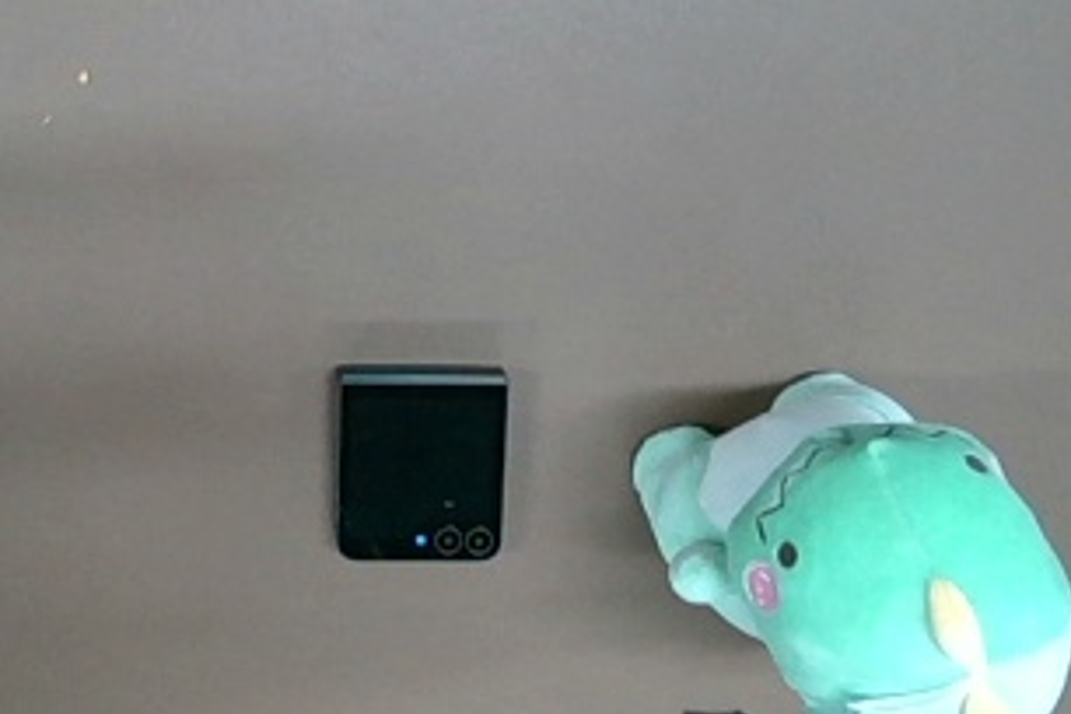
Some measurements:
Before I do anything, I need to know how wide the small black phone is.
It measures about 6.9 cm.

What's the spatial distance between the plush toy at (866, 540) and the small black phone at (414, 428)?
It comes to 20.3 cm.

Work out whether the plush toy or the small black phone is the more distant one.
That's the small black phone.

